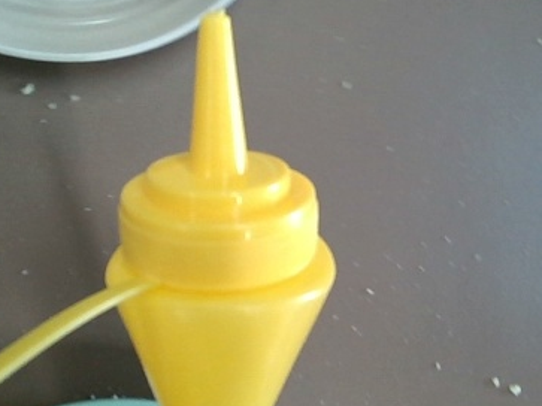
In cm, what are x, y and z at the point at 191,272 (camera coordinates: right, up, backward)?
(-1.4, -1.2, -9.9)

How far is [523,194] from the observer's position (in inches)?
13.41

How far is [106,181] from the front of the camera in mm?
260

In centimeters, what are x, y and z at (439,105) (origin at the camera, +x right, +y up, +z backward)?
(9.1, 5.3, -31.4)

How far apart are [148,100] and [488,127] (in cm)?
18.9

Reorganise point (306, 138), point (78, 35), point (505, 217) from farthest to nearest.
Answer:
point (505, 217) → point (306, 138) → point (78, 35)

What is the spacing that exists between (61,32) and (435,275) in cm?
22.8

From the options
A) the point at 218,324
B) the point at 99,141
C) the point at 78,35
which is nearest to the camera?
the point at 218,324

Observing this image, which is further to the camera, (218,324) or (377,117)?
(377,117)

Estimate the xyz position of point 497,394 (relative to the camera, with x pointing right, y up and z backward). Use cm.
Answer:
(14.2, -12.0, -35.4)

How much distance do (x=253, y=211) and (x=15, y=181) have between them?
181 mm

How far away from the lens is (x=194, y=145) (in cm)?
10.6

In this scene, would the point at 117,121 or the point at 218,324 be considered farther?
the point at 117,121

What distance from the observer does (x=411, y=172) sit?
0.313 metres

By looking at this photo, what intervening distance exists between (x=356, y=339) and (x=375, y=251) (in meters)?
0.050

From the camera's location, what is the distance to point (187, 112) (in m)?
0.268

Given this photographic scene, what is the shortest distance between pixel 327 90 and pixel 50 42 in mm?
131

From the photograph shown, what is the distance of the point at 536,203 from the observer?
345 millimetres

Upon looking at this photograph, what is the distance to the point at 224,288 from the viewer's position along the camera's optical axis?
0.101 m

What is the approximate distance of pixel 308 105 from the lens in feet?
0.946

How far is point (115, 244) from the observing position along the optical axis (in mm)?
265

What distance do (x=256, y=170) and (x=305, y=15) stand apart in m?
0.196

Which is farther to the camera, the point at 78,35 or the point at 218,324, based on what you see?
the point at 78,35
